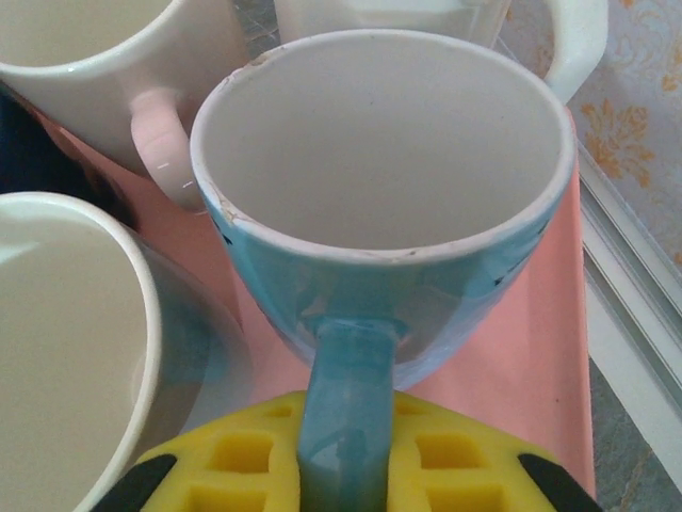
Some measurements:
The approach depth from the fingertips to the mug near (122,72) is about 59 mm.
Relative to where the gripper currently aims, the mug near (122,72) lies 64 mm to the left and 67 mm up.
Compared with the jaws, the handle near (160,136) is off to the left.
The lateral offset of the pink tray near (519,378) from the gripper fingertips is 71 mm to the right.
In the wrist camera image, the vertical offset of the handle near (160,136) from the gripper's pointing line is 51 mm up.
